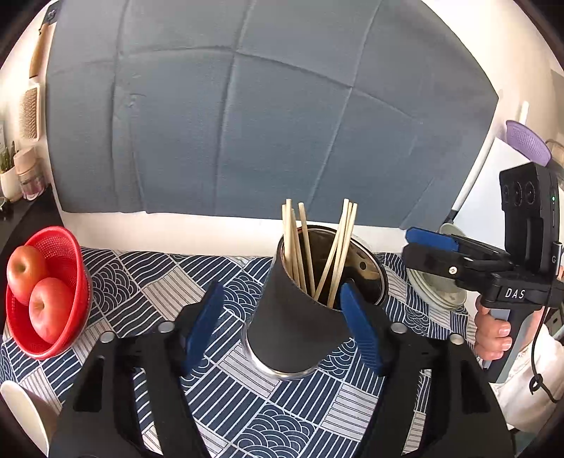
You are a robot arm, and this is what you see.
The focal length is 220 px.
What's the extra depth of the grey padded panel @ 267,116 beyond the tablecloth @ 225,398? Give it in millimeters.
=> About 134 mm
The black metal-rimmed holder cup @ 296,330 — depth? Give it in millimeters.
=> About 165 mm
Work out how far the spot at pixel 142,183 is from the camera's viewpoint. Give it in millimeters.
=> About 339 mm
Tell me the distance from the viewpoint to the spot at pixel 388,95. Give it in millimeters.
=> About 331 mm
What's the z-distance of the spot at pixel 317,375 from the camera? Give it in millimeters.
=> About 241 mm
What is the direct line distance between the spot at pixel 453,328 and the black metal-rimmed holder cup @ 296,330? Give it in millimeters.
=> About 455 mm
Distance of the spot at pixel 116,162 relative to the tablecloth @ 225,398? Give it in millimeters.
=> About 407 mm
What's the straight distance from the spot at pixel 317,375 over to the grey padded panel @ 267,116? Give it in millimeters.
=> About 395 mm
